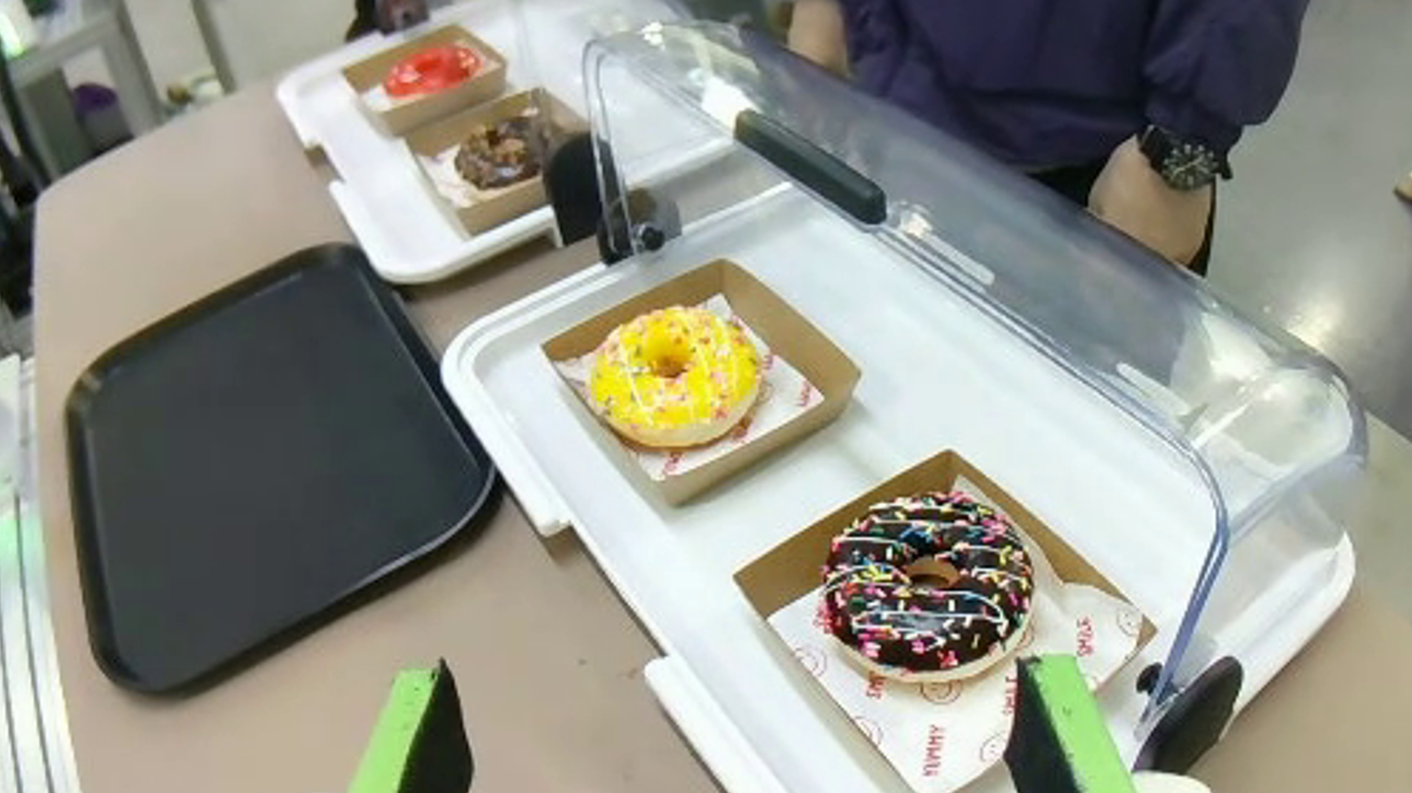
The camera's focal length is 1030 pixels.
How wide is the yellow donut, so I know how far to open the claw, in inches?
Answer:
3.7 inches
